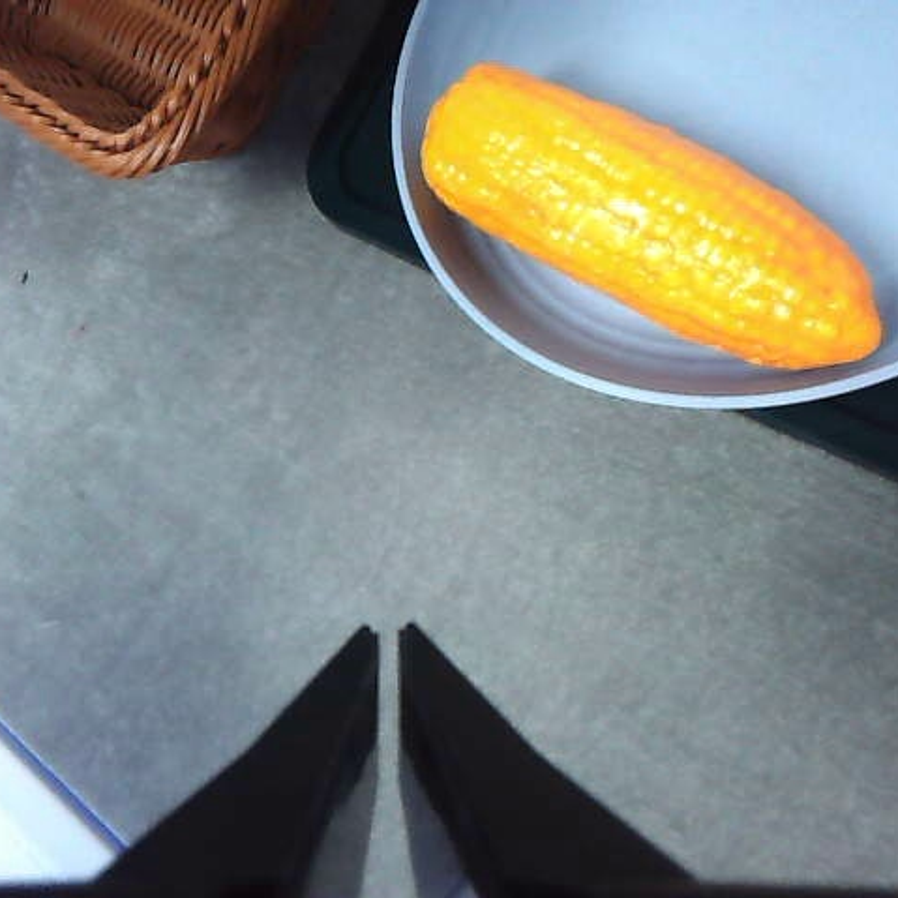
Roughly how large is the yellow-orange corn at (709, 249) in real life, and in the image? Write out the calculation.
Actual size ~ 13.2 cm
Edges: (437, 104), (879, 340)
Apparent size = sqrt((879 - 437)**2 + (340 - 104)**2) = 501 px
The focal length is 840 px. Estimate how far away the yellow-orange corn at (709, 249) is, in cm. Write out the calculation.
Distance = focal length * actual size / apparent size = 840 * 13.2 / 501 = 22.1 cm
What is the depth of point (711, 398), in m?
0.217
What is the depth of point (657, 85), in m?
0.268
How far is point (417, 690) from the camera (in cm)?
9.7
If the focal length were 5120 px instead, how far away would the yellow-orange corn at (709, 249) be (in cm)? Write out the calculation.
Distance = focal length * actual size / apparent size = 5120 * 13.2 / 501 = 134.9 cm
